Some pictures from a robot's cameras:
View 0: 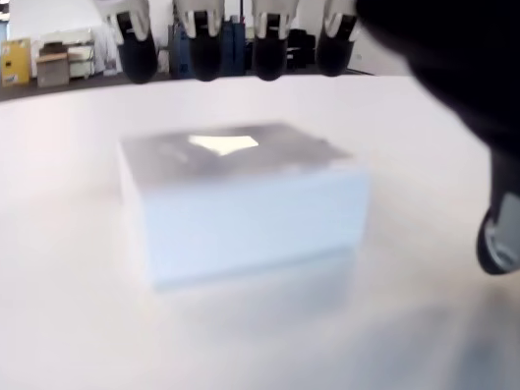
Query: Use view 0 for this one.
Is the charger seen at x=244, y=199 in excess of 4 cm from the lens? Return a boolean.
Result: True
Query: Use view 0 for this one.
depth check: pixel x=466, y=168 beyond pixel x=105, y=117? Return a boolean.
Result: False
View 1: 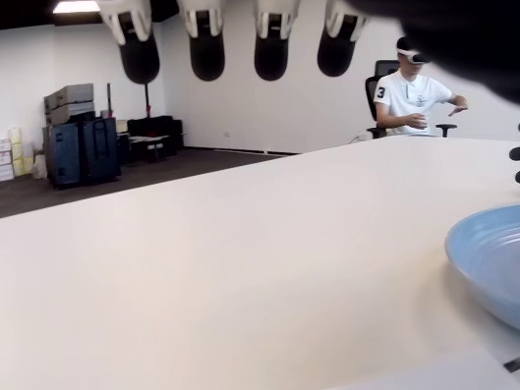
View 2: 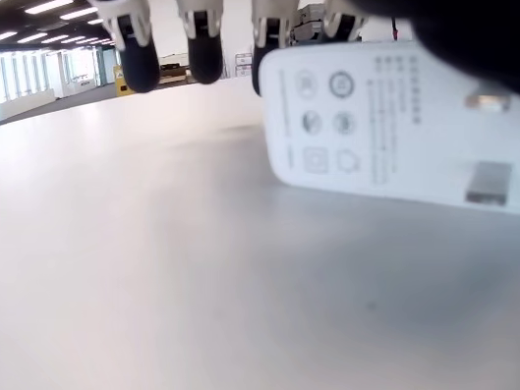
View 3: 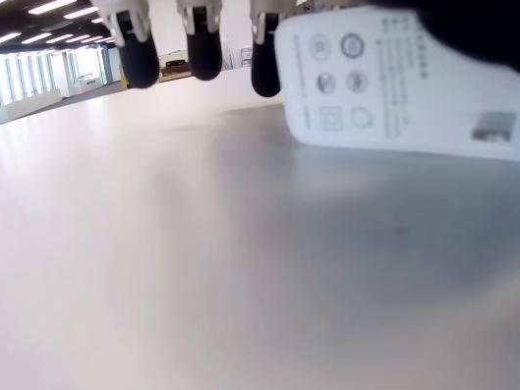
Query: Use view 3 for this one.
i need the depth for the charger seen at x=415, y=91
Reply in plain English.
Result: Looking through the camera, the charger seen at x=415, y=91 is about 7.0 cm away.
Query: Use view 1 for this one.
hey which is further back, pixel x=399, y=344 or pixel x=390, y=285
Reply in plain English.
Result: Comparing pixel x=399, y=344 with pixel x=390, y=285, the object at greater depth is pixel x=390, y=285.
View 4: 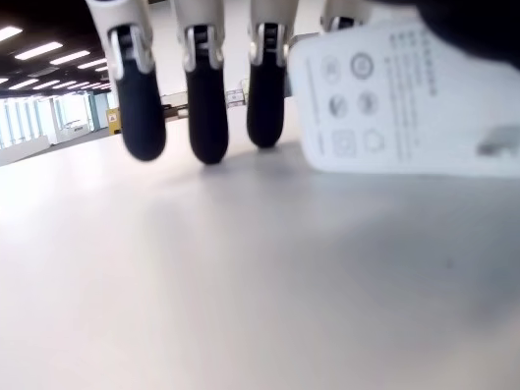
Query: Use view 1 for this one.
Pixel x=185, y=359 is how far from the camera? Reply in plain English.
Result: The camera's distance to pixel x=185, y=359 comes out to 15.7 cm.
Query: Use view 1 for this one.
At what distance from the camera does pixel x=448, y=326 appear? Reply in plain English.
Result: The distance between the lens and pixel x=448, y=326 is 15.9 cm.
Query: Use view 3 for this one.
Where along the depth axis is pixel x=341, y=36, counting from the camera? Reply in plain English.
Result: Judging by eye, pixel x=341, y=36 is 7.5 cm from the camera.
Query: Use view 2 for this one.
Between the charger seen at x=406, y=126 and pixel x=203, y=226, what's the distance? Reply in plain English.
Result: A straight line from the charger seen at x=406, y=126 to pixel x=203, y=226 would be 4.0 cm long.
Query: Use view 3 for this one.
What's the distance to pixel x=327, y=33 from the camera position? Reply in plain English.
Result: Pixel x=327, y=33 is at a depth of 7.6 cm.
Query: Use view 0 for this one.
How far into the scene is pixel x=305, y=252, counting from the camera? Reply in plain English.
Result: The camera sees pixel x=305, y=252 at a depth of 11.4 cm.
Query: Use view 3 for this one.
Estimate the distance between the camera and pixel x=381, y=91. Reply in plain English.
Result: The camera sees pixel x=381, y=91 at a depth of 7.5 cm.
